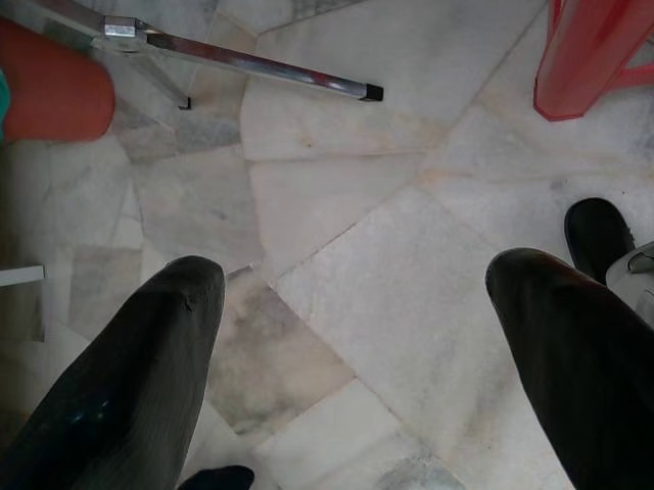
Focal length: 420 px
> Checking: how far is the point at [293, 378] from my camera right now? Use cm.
Roughly 75.8cm.
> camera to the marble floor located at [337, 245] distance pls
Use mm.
The depth is 700mm.
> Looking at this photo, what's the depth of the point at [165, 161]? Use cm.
It's about 84.7cm away.
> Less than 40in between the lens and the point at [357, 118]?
yes
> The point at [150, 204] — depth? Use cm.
Approximately 87.7cm.
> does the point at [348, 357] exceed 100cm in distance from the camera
no
